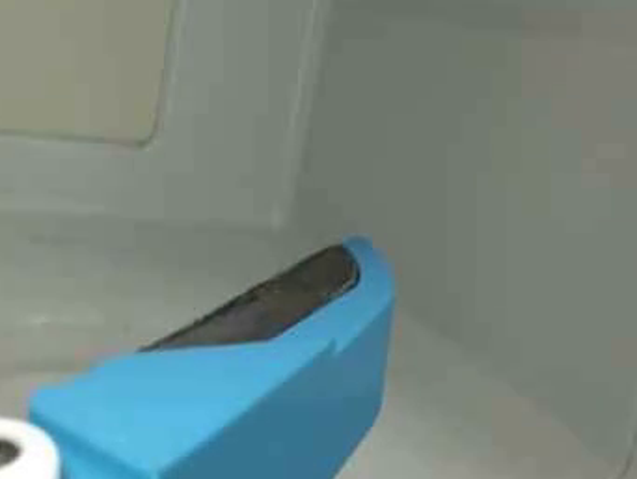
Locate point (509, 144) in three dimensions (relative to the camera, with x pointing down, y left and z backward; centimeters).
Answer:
(-3.6, -7.1, -30.9)

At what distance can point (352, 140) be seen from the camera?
40.7cm

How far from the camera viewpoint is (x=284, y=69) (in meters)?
0.43

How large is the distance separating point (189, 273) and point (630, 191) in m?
0.20

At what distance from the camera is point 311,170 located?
44.1cm

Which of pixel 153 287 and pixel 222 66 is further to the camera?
pixel 222 66

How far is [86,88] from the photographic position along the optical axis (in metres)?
0.39

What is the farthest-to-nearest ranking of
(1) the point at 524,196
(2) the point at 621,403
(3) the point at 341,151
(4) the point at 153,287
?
(3) the point at 341,151
(4) the point at 153,287
(1) the point at 524,196
(2) the point at 621,403

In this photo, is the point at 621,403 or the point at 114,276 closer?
the point at 621,403

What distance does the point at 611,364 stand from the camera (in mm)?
265

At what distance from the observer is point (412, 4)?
0.36m

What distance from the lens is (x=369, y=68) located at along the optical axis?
0.40 meters

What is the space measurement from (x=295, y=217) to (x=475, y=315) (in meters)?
0.15

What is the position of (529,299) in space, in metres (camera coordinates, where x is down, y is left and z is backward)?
(0.020, -0.074, -0.297)

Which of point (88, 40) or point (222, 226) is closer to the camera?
point (88, 40)

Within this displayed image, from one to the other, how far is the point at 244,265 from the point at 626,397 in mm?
192

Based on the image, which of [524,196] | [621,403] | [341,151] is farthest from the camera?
[341,151]

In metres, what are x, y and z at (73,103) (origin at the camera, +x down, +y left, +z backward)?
(-0.067, 0.122, -0.392)

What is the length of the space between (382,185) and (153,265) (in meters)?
0.11

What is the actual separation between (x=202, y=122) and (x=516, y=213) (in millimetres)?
186

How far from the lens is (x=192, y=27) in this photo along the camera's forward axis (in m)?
0.40

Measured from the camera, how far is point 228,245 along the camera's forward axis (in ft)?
1.37

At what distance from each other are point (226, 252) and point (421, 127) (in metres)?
0.12
